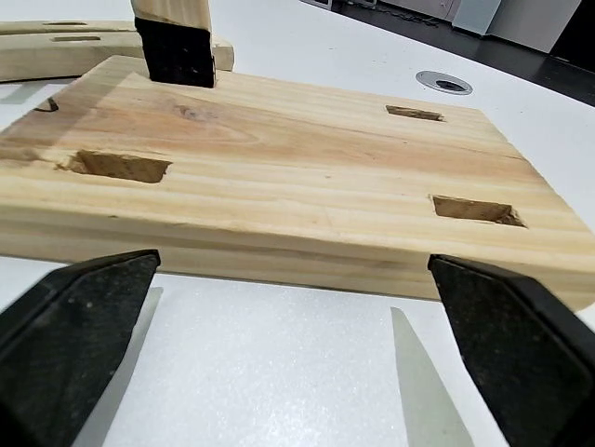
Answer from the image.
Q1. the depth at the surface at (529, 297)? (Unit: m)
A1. About 0.060 m

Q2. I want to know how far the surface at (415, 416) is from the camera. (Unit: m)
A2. About 0.090 m

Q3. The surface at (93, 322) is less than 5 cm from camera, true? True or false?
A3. False

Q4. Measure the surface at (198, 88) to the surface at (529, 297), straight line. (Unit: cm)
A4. About 17.7 cm

